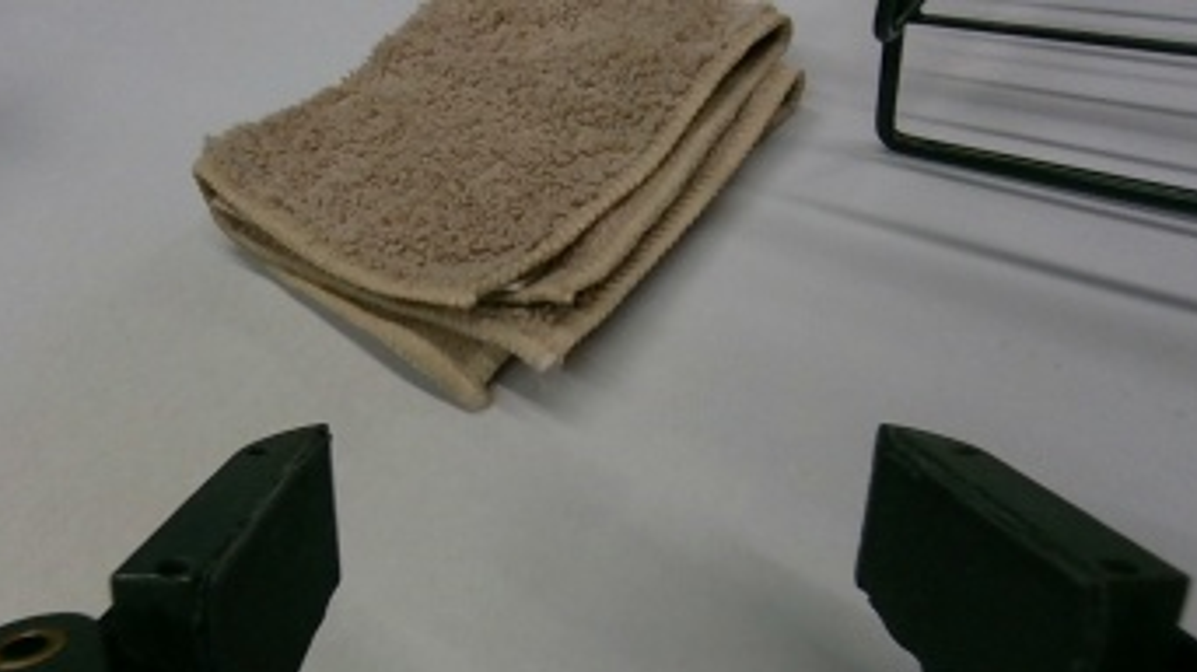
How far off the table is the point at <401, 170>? 0.018m.
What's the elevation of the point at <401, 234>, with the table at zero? 0.018m.
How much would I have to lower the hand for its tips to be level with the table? 0.034m.
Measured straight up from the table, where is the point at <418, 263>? 0.017m.
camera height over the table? 0.130m.
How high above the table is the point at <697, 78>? 0.019m.
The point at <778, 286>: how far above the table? 0.000m.
